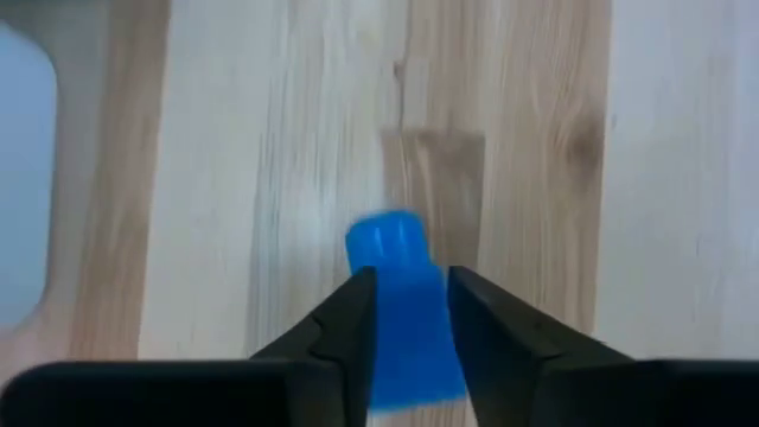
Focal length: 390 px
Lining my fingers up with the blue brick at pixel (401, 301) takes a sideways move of 4 millimeters to the left.
